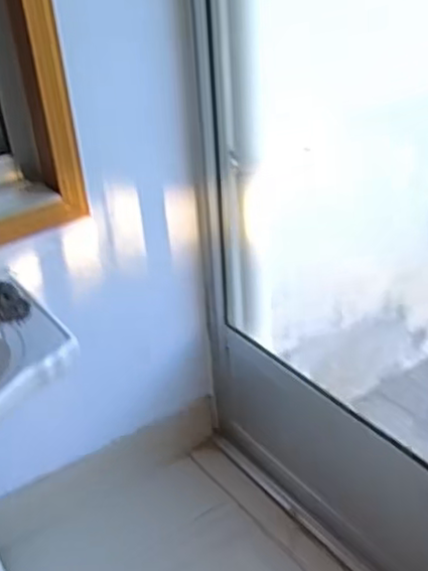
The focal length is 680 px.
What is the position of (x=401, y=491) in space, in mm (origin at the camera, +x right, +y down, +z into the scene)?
(378, 417, 1357)

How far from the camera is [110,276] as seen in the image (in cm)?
151.5

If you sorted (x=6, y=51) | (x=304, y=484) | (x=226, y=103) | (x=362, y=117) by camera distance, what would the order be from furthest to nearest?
(x=362, y=117), (x=304, y=484), (x=226, y=103), (x=6, y=51)

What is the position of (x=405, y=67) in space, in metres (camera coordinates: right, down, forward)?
(0.497, -0.562, 1.883)

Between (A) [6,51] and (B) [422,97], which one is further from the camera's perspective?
(B) [422,97]

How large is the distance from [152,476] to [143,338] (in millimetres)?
415

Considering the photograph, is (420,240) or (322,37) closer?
(322,37)

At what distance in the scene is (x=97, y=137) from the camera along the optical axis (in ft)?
4.482

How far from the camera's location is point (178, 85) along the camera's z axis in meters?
1.456

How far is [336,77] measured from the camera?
5.862ft

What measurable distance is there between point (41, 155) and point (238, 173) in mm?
437

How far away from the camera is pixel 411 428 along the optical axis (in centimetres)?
223.9

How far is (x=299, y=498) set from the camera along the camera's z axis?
1.685m

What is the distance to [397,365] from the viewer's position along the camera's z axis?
2.318 m

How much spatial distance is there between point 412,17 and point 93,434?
1330 mm

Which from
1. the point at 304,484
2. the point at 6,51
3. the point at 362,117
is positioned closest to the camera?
the point at 6,51

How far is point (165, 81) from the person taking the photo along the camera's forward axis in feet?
4.724

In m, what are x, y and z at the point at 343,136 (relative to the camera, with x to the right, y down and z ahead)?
(0.341, -0.389, 1.873)

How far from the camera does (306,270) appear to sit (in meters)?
1.944

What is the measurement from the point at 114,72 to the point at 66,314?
1.663ft

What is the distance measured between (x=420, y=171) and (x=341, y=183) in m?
0.272

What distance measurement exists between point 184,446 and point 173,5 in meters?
1.089

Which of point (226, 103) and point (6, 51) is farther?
point (226, 103)
